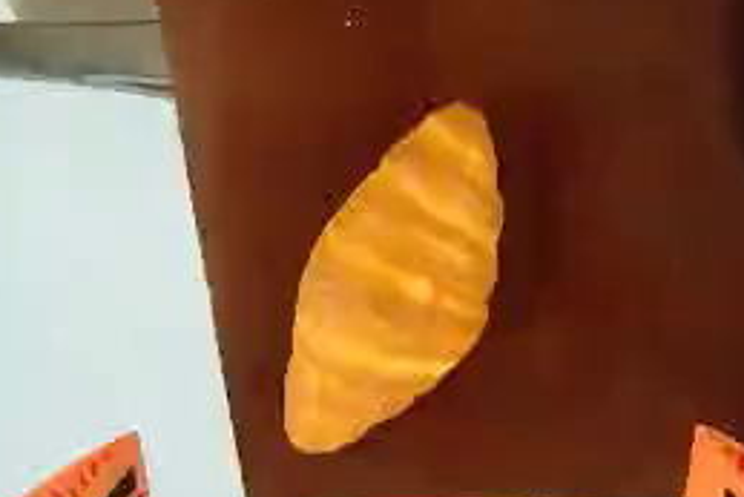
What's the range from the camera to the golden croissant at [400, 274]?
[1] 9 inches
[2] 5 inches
[1]
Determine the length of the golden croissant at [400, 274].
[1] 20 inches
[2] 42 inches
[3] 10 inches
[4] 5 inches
[4]
